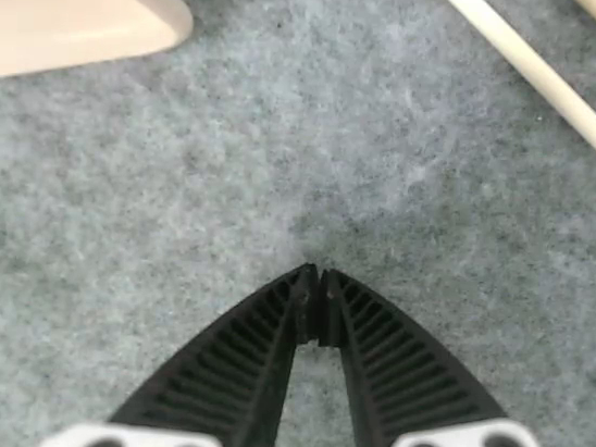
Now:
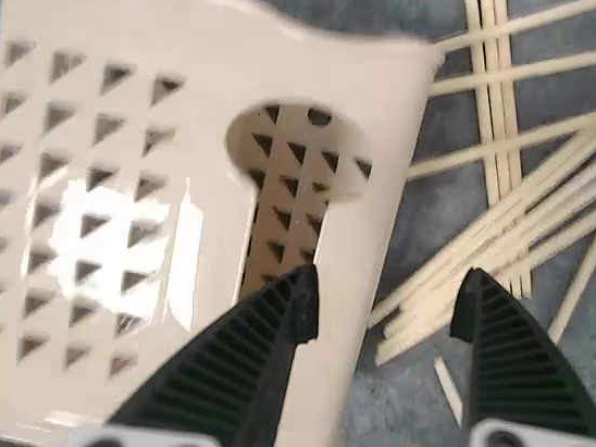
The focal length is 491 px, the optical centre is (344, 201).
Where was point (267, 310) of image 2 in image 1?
on the gripper
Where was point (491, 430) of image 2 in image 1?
on the gripper
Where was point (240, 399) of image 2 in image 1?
on the gripper
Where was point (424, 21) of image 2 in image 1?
out of view
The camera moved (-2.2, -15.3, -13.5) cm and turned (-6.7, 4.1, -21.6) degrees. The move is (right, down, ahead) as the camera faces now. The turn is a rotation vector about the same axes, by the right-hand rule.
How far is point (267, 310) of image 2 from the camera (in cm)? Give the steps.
In image 1: it moves with the camera, so can't triangulate
Depth by eye ≈ 11.3 cm
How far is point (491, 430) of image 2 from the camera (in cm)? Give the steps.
In image 1: it moves with the camera, so can't triangulate
Depth by eye ≈ 7.5 cm
